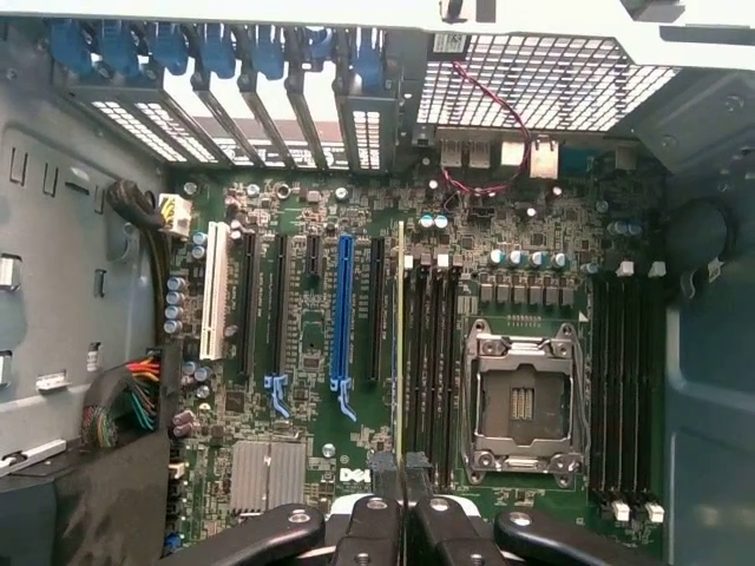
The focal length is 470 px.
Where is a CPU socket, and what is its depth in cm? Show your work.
Location: (523, 389)
Edges: (520, 472), (527, 338)
Apparent size = √((527 - 520)² + (472 - 338)²) = 134 px
Physical size ≈ 8.4 cm
Distance from the camera = focal length · physical size / apparent size = 470 · 8.4 / 134 = 29.5 cm
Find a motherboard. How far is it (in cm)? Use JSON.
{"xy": [358, 318], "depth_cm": 30.0}
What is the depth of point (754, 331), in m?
0.232
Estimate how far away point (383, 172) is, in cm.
30.2
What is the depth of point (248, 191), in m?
0.306
